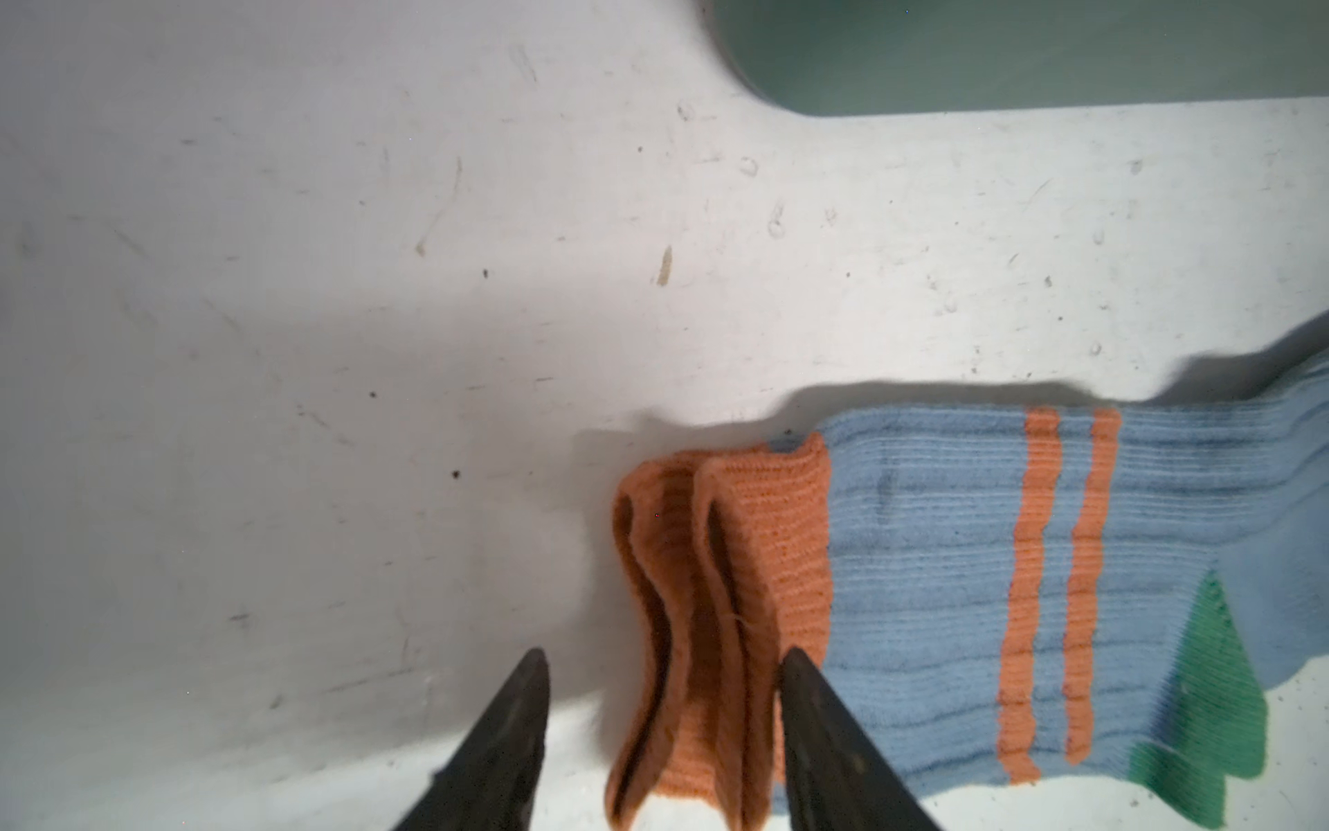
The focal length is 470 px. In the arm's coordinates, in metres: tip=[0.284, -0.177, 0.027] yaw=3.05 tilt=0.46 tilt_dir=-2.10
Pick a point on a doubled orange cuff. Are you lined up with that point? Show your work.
Doubled orange cuff: pixel (718, 575)
Going straight down, the gripper lands at: (654, 669)
Offset right in the picture ~ 0.012 m
Offset up in the picture ~ 0.018 m
Picture right, in the arm's axes = (cos(yaw), sin(yaw)) = (cos(3.05), sin(3.05)) = (-0.996, 0.091)
Picture up, in the arm's axes = (-sin(yaw), cos(yaw)) = (-0.091, -0.996)
Move = offset right * picture right + offset up * picture up = 0.012 * (-0.996, 0.091) + 0.018 * (-0.091, -0.996) = (-0.014, -0.017) m
Target = tip + move = (0.284, -0.177) + (-0.014, -0.017) = (0.270, -0.194) m
Distance to move = sqrt((-0.014)**2 + (-0.017)**2) = 0.022 m
Lined up (within 0.02 m)? 0.022 >= 0.02, so no
